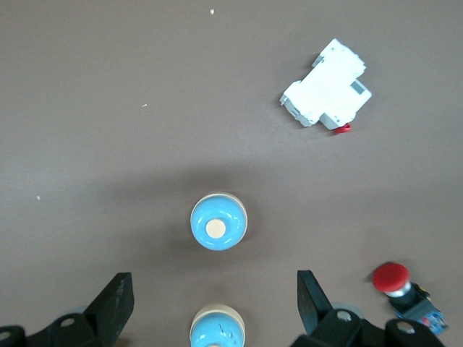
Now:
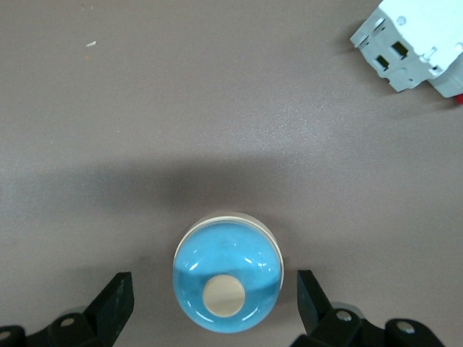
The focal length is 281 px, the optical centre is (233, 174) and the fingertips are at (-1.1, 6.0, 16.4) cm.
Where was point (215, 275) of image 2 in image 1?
[211, 219]
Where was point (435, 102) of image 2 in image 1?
[324, 132]
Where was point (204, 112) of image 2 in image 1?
[204, 139]
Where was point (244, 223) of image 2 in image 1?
[227, 196]
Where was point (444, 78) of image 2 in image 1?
[324, 121]
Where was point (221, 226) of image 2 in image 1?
[214, 198]
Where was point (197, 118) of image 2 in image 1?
[200, 143]
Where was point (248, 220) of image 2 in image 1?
[228, 195]
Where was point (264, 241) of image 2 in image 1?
[236, 206]
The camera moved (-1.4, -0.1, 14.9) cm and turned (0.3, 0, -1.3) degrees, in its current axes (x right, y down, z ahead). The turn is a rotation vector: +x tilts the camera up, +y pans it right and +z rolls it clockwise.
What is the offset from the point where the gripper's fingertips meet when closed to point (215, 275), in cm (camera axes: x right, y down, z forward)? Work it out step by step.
In image 1: (211, 219)
Lens distortion: small
With the camera's turn undone = (211, 219) rotated by (-0.3, 0, 1.3) degrees = (210, 220)
Parallax in y = 220 - 275 = -55 px
Pixels from centre = 220 - 174 = 46 px
Depth = (focal length * move down - pixels from centre * move ahead) / parallax = (281 * (-0.1) - 46 * 14.9) / (-55) = (-28.1 - 685.4) / (-55) = -713.5 / (-55) = 13.0 cm
Right of the camera = (x - centre x) * depth / focal length = (215 - 233) * 13.0 / 281 = -0.8 cm
Down from the camera = (y - centre y) * depth / focal length = (275 - 174) * 13.0 / 281 = 4.7 cm
Offset = (right, down, depth) - fingertips = (-0.8, 4.7, 13.0) - (-1.1, 6.0, 16.4) = (0.3, -1.3, -3.4) cm
Between the fingers? maybe
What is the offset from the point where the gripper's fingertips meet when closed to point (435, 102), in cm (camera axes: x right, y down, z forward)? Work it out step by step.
In image 1: (324, 132)
Lens distortion: small
With the camera's turn undone = (324, 132) rotated by (-0.3, 0, 1.3) degrees = (325, 136)
Parallax in x = 325 - 435 = -110 px
Pixels from centre = 325 - 233 = 92 px
Depth = (focal length * move right - pixels from centre * move ahead) / parallax = (281 * (-1.4) - 92 * 14.9) / (-110) = (-393.4 - 1370.8) / (-110) = -1764.2 / (-110) = 16.0 cm
Right of the camera ≈ 11.7 cm
Down from the camera ≈ -4.2 cm
Offset = (right, down, depth) - fingertips = (11.7, -4.2, 16.0) - (-1.1, 6.0, 16.4) = (12.8, -10.2, -0.4) cm
Between the fingers? no
